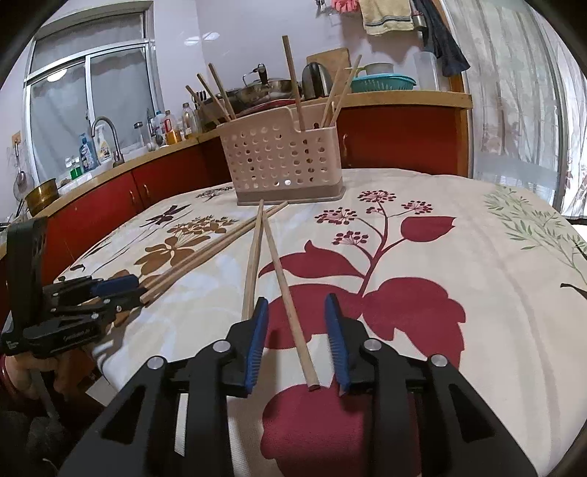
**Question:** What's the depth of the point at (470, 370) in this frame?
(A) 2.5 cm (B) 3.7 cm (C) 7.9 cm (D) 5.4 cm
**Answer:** (C)

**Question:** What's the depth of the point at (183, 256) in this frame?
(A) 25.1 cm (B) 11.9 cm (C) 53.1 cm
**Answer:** (A)

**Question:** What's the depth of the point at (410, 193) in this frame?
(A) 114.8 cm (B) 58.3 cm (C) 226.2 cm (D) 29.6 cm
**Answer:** (D)

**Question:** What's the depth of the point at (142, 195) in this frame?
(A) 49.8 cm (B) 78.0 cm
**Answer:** (B)

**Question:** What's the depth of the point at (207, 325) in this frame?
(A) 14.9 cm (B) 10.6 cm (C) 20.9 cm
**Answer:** (A)

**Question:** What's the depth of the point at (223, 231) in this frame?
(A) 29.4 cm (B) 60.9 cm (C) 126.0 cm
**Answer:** (A)

